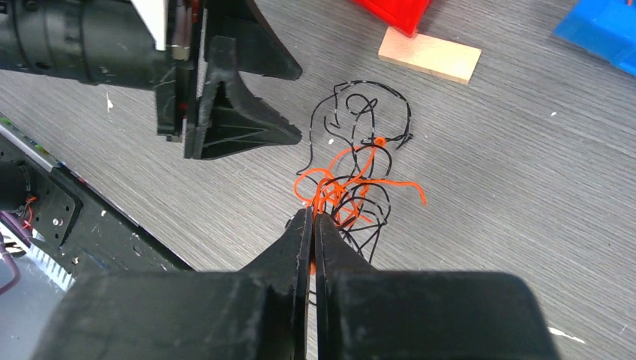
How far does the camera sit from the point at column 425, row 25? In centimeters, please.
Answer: Somewhere near 26.6 cm.
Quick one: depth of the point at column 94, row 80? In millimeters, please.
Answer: About 171 mm from the camera.
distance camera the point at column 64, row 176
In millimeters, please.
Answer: That's 405 mm.
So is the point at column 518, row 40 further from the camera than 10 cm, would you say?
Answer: Yes
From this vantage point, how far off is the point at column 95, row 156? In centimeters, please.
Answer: The camera is 38.9 cm from the point at column 95, row 156.
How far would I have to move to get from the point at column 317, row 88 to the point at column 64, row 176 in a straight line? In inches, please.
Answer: It comes to 13.6 in.
